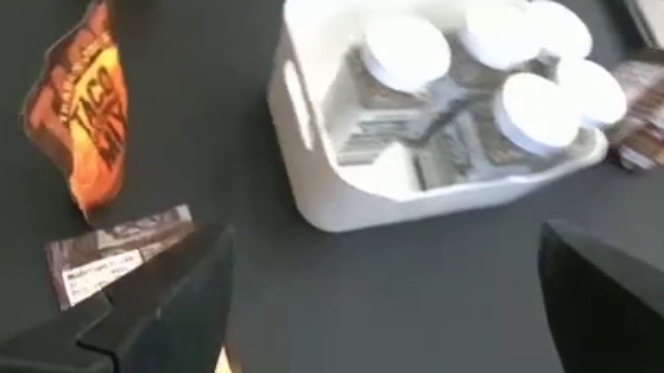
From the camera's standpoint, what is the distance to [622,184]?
1.521 ft

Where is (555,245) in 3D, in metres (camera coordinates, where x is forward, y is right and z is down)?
(0.094, 0.038, 0.010)

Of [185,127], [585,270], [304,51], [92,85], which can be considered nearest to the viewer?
[585,270]

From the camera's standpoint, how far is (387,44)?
0.285m

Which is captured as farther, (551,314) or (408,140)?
(408,140)

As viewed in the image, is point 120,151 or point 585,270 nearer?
point 585,270

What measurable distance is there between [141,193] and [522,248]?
0.267 m

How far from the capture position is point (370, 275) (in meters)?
0.352

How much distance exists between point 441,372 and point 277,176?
0.521 ft

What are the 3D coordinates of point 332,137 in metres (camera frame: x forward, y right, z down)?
(0.343, 0.000, -0.031)

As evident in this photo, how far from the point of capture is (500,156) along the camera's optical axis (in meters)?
0.314

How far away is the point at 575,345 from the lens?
0.088 m

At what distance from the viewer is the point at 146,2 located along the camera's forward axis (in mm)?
379

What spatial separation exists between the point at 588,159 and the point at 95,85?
0.289 meters

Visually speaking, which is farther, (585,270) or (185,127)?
(185,127)

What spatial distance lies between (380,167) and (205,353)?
0.987 feet

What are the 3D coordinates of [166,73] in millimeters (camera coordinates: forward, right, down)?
(361, -112, -77)

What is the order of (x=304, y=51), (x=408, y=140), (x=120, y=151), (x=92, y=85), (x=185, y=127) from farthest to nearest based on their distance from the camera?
1. (x=408, y=140)
2. (x=185, y=127)
3. (x=304, y=51)
4. (x=120, y=151)
5. (x=92, y=85)

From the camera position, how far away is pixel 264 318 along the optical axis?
12.52 inches

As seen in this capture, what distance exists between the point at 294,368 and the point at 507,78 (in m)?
0.211

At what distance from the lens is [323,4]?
328mm

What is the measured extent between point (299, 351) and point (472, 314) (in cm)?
12.0

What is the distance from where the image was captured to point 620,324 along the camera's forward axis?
7.6 centimetres
